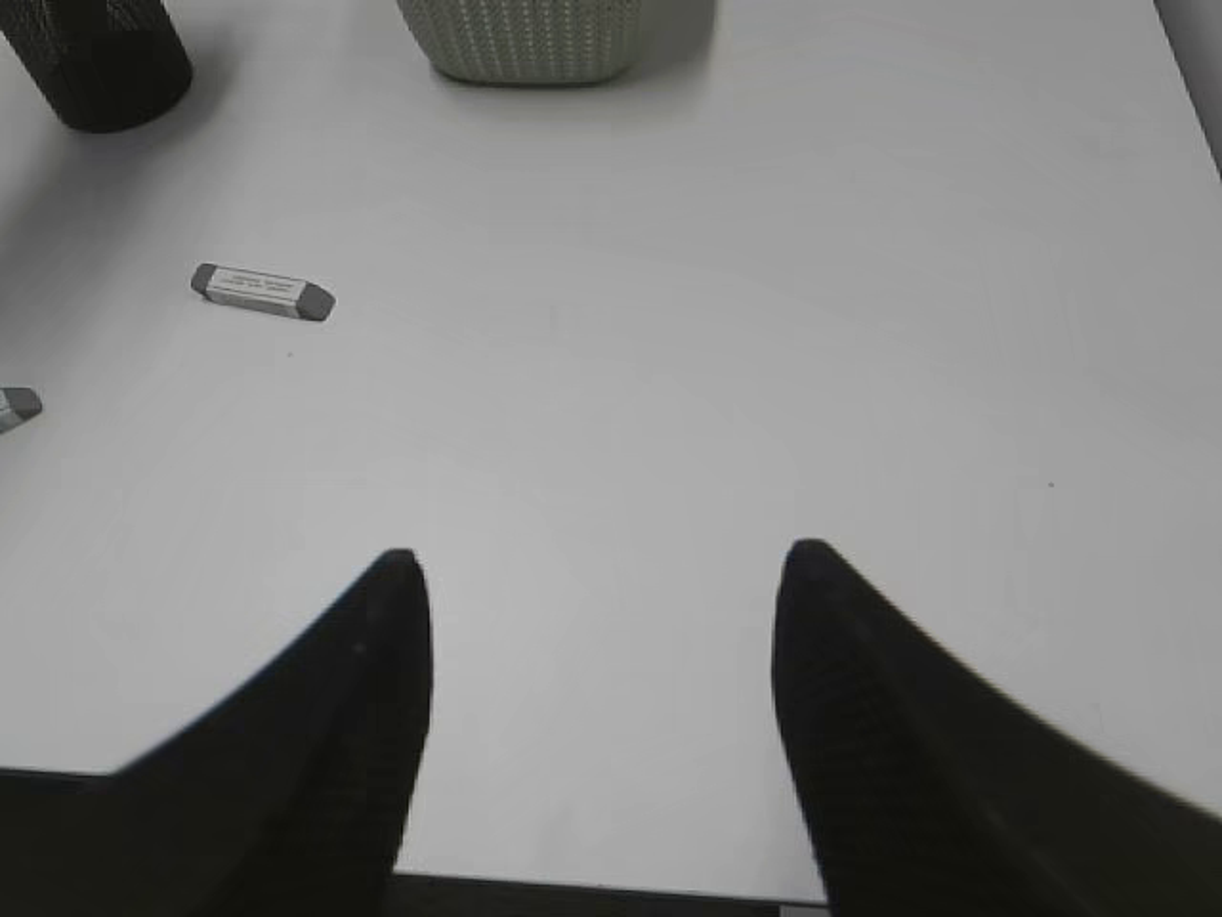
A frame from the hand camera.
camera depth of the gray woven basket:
49 cm
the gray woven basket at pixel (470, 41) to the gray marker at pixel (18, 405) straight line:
28 cm
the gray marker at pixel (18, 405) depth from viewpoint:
42 cm
